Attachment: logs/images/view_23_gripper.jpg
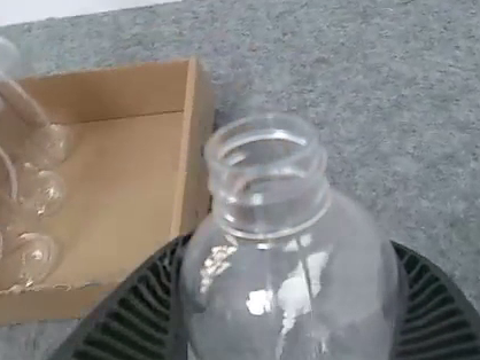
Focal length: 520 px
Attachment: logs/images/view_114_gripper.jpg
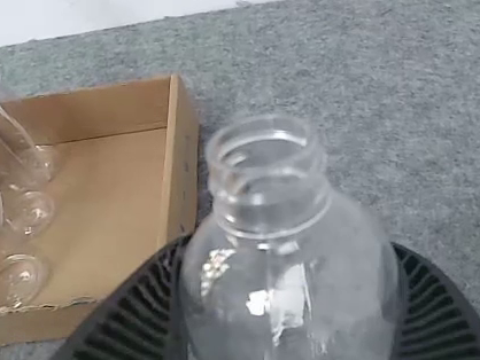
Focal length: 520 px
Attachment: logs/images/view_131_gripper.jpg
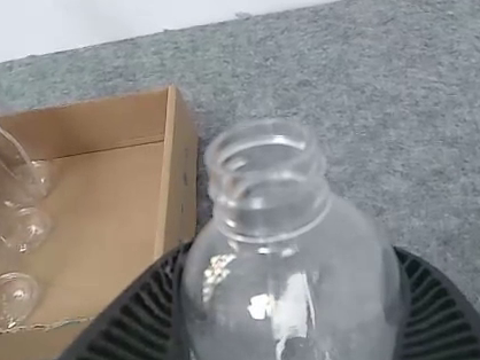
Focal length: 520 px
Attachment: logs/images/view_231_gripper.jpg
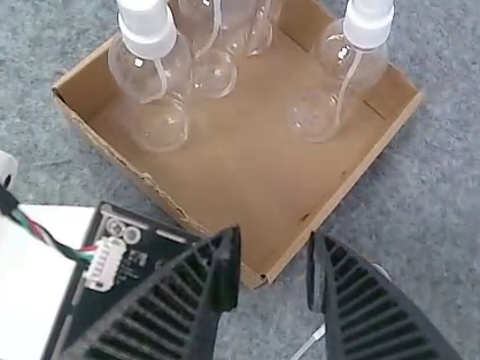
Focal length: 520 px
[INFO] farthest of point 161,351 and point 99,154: point 99,154
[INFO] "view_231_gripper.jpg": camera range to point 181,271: 0.12 m
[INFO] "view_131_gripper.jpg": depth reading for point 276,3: 0.46 m
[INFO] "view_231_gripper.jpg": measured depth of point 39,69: 0.37 m
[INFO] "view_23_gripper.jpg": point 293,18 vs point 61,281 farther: point 293,18
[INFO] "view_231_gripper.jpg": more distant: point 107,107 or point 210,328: point 107,107
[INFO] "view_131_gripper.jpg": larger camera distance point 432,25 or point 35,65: point 35,65
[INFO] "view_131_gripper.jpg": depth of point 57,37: 0.48 m
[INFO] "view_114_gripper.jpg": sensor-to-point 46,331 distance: 0.33 m
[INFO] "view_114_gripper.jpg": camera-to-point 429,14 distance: 0.44 m
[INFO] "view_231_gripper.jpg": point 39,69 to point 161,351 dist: 0.31 m
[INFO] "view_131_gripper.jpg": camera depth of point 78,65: 0.49 m
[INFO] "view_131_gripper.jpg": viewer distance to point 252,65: 0.44 m
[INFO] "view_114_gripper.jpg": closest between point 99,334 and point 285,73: point 99,334
